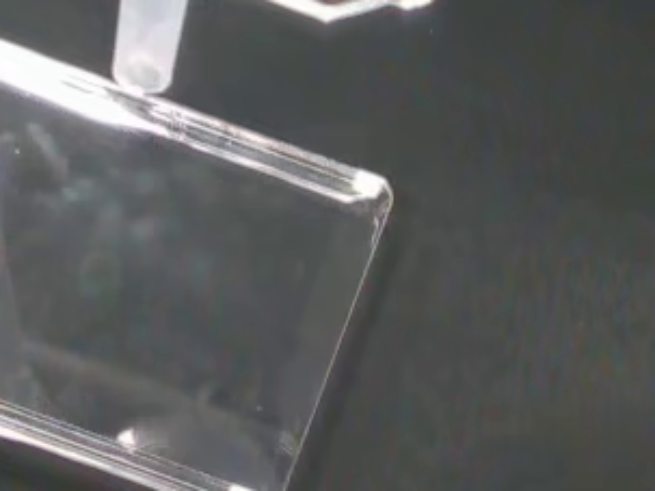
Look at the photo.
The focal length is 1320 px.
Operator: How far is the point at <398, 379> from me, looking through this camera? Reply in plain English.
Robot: The depth is 12.9 inches.
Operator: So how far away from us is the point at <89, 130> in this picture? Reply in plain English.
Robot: Its depth is about 13.7 inches.
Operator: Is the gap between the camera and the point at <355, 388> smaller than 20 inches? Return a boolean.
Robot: true
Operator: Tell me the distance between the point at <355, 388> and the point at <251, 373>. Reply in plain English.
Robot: Straight line: 1.0 inches.
